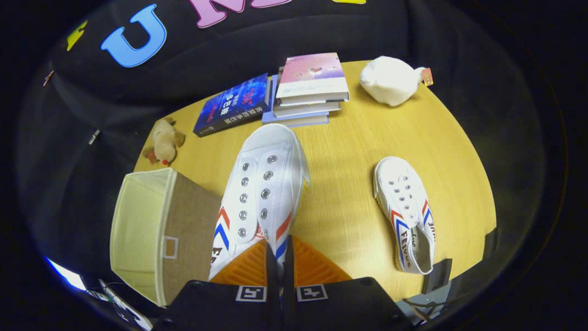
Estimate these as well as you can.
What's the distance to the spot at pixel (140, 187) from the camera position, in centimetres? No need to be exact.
30 cm
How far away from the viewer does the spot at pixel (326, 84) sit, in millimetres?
369 mm
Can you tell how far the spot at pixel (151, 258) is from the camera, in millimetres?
269 mm
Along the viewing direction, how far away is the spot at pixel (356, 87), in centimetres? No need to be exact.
48 cm
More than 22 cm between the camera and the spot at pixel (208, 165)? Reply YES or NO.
YES
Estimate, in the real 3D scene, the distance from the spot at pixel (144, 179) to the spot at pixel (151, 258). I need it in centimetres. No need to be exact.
22 cm
